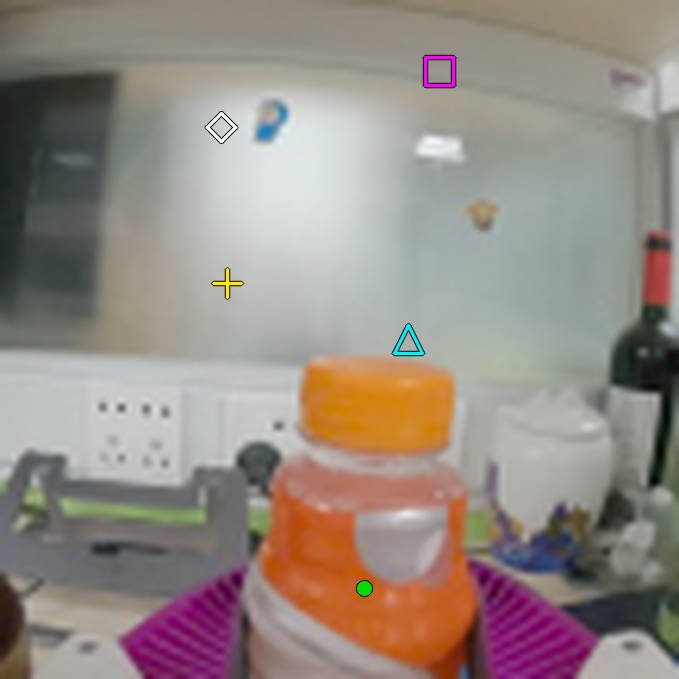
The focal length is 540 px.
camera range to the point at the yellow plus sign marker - 45.0cm
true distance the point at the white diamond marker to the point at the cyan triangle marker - 24.5cm
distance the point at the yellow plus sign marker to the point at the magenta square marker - 26.5cm
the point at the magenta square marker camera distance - 43.9cm
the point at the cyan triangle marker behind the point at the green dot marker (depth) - 37.7cm
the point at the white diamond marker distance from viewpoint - 43.3cm
